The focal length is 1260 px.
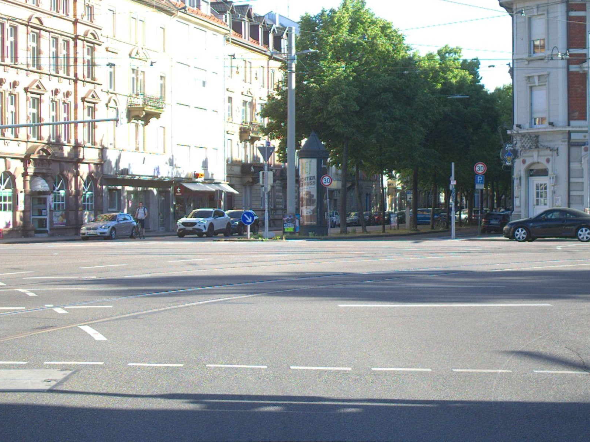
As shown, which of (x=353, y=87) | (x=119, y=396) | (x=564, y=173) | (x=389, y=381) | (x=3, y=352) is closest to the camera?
(x=119, y=396)

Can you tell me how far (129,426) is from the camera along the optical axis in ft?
26.9

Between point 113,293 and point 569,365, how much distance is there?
8.96 metres

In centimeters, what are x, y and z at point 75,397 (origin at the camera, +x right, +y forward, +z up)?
(-158, 910, -126)

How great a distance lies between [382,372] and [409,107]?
5890 cm

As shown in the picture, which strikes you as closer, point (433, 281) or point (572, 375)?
point (572, 375)

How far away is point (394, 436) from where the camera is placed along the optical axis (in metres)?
8.03

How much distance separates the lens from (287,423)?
8.40 metres

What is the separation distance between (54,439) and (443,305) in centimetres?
1020

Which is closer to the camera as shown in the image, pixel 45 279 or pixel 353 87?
pixel 45 279

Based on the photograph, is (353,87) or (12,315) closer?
(12,315)

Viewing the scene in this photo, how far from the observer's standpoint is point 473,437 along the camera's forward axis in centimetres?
808

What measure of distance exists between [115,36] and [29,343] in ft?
217

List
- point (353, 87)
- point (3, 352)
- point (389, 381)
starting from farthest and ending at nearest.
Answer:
point (353, 87) > point (3, 352) > point (389, 381)

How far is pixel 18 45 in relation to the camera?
65.8 m

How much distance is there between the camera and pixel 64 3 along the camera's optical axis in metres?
70.9

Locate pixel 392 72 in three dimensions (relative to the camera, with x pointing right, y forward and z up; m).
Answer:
(5.32, 68.67, 8.04)

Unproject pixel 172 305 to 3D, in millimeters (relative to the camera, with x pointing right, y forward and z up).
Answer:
(-1631, 16750, -1107)

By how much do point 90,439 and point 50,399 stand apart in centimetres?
122

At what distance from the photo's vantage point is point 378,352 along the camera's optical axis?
39.8 feet

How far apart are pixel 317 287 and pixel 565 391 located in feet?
33.0

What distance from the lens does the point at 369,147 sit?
244 feet

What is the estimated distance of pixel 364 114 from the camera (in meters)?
68.6
